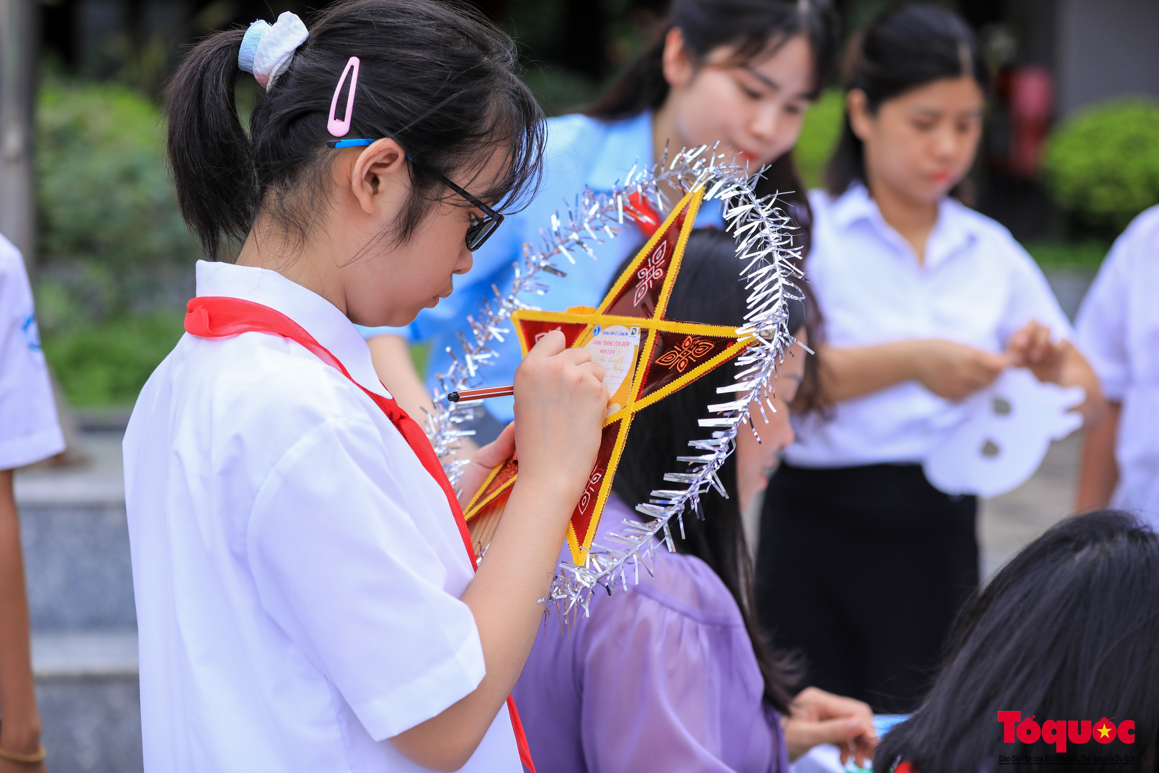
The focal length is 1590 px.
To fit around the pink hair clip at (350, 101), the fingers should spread 1.5 cm.
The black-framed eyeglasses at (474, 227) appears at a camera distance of 109.6 cm.
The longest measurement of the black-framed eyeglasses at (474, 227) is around 12.9 cm.
